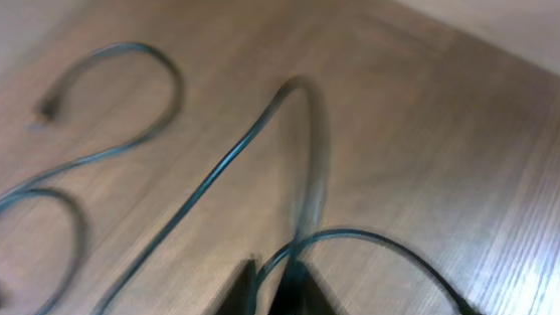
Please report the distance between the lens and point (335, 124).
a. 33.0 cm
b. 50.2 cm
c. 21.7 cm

a. 33.0 cm

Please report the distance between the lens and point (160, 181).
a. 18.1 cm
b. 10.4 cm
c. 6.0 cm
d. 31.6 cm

d. 31.6 cm

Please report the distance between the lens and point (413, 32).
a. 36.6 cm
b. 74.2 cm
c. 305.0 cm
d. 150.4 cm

a. 36.6 cm

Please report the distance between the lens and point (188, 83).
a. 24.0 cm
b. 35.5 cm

b. 35.5 cm

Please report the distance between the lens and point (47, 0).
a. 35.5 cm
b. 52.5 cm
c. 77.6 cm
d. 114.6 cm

a. 35.5 cm

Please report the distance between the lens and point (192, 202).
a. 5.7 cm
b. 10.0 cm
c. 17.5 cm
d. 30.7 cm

d. 30.7 cm

